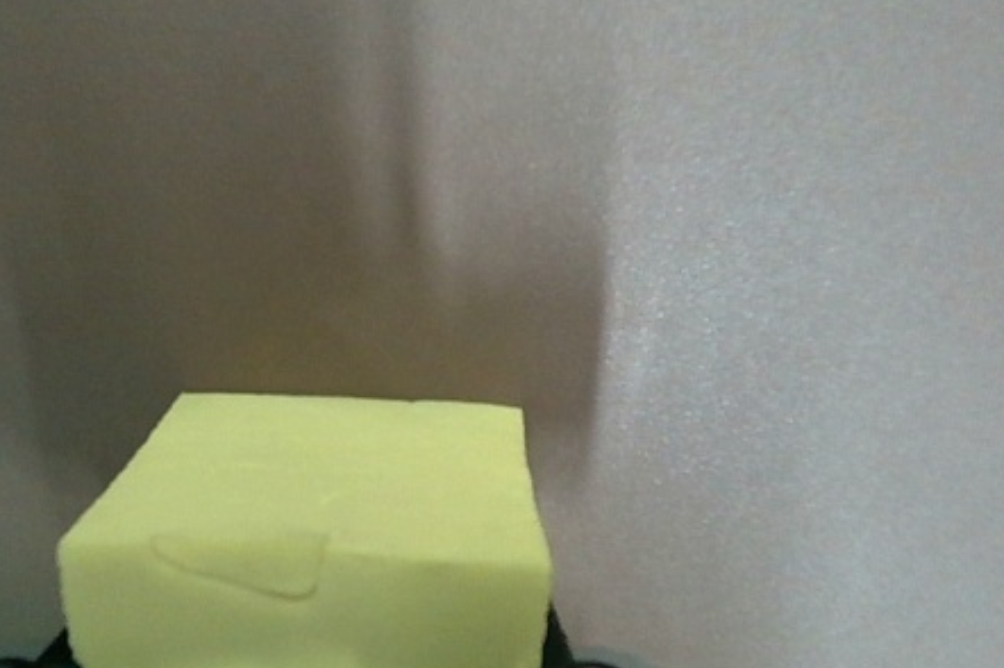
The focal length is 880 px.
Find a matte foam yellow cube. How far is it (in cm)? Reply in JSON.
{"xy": [305, 589], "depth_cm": 10.6}
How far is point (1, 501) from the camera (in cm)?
17.4
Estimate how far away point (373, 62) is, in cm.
14.5
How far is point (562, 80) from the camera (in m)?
0.14
